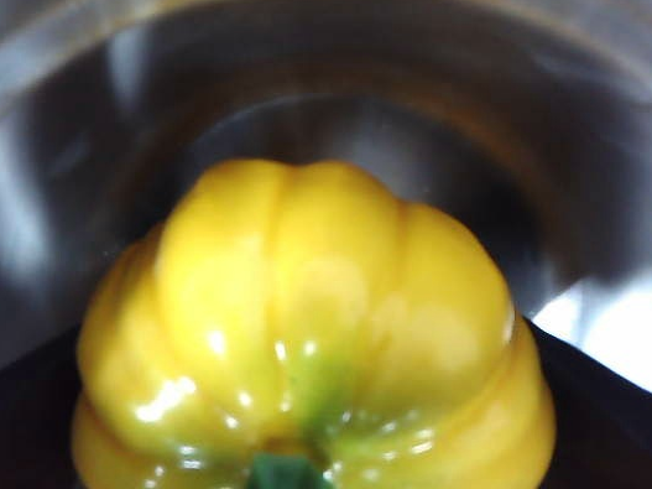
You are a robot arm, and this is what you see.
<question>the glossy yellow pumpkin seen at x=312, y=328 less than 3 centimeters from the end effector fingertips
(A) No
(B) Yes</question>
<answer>(A)</answer>
